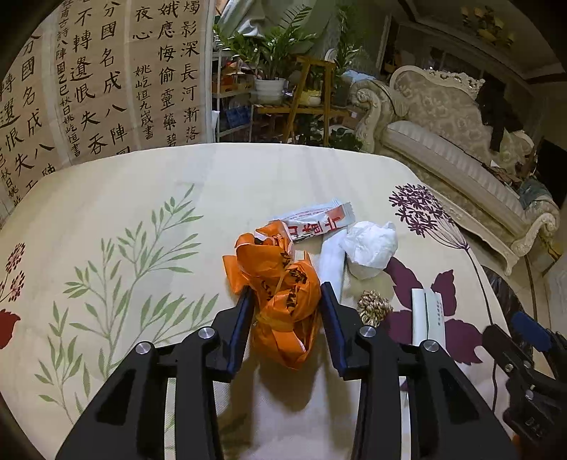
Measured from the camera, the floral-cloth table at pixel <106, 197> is 19.3 cm away.
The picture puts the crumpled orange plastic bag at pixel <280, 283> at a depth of 10.4 cm.
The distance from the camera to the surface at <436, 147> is 108.0 cm.
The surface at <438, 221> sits 22.3 cm from the camera.
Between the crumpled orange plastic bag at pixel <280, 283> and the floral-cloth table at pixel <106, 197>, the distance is 24.3 cm.
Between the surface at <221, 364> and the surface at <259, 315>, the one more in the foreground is the surface at <221, 364>.
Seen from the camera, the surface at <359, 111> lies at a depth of 135.1 cm.
